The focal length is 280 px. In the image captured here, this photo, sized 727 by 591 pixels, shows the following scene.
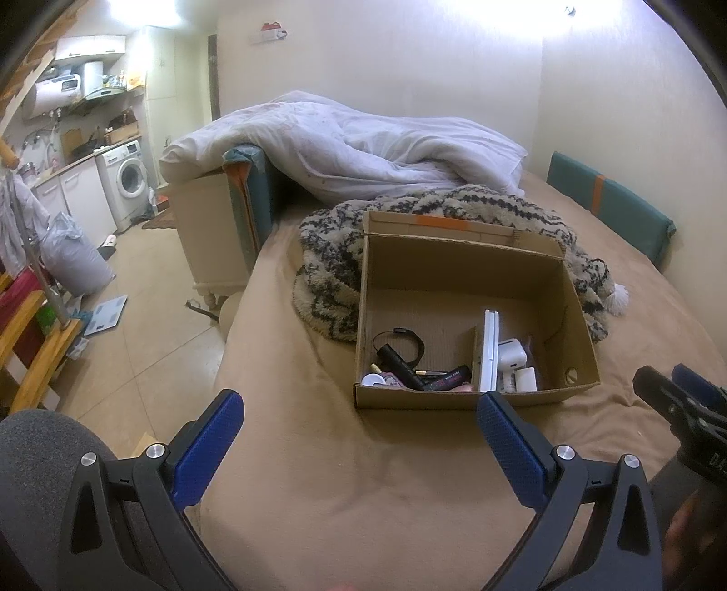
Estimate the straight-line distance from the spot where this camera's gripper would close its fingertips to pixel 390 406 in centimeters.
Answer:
17.5

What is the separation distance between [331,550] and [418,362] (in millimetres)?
243

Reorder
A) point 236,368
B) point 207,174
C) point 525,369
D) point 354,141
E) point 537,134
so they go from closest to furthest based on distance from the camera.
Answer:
point 525,369
point 236,368
point 207,174
point 354,141
point 537,134

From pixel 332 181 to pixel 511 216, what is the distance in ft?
1.34

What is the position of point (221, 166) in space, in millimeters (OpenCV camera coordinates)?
(-375, -383, 615)

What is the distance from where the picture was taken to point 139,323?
3.341 ft

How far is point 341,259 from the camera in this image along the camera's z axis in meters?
0.41

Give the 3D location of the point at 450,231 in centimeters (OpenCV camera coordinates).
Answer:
(16.7, -14.4, 48.7)

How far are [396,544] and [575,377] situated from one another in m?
0.29

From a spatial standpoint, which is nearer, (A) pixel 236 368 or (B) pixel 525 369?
(B) pixel 525 369

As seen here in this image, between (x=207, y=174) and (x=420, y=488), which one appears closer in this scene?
(x=420, y=488)

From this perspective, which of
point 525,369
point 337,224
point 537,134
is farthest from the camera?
point 537,134

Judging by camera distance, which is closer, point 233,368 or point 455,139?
point 233,368

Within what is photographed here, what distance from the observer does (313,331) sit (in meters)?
0.39

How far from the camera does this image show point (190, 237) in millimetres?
837

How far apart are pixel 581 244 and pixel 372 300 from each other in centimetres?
80.5

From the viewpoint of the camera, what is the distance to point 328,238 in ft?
1.44

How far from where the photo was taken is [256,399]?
0.31 m

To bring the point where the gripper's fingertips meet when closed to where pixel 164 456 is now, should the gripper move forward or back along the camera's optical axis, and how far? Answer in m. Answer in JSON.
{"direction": "back", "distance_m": 0.071}

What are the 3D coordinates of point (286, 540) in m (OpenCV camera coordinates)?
(-0.070, 0.215, 0.188)

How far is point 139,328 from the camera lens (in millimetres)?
998

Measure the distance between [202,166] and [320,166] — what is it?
353 mm

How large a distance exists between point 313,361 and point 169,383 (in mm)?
812

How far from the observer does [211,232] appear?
805mm

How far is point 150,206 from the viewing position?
6.607 feet

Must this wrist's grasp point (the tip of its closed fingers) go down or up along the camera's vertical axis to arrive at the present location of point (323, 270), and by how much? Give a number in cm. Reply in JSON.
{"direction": "up", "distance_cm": 8.9}

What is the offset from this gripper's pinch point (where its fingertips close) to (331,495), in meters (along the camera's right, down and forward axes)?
(-0.029, 0.146, 0.098)
